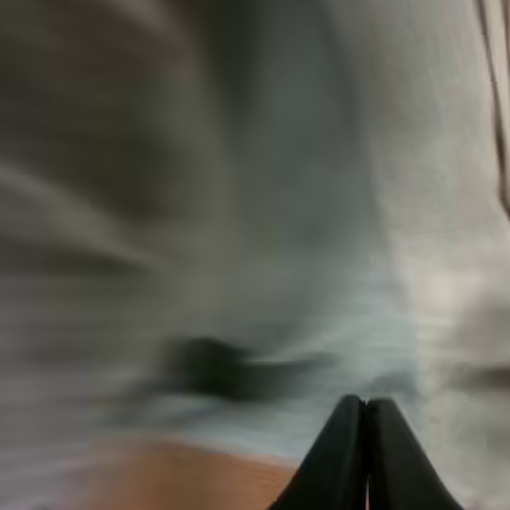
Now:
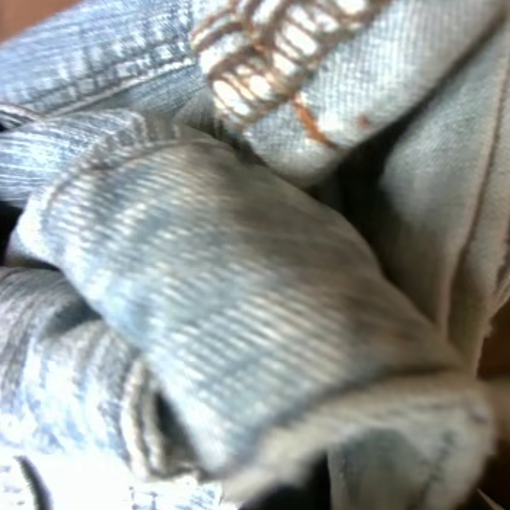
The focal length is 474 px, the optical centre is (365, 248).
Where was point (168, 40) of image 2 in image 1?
out of view
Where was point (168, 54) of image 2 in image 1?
out of view
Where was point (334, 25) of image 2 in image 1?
out of view
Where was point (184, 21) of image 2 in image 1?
out of view
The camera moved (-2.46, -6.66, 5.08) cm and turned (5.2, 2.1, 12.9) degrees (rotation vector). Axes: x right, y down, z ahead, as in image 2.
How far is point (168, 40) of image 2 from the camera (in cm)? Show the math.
Same point in image 1: out of view, so can't triangulate
Depth ~ 9.5 cm
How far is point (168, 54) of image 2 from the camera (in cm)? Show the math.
Same point in image 1: out of view, so can't triangulate
Depth ~ 9.5 cm
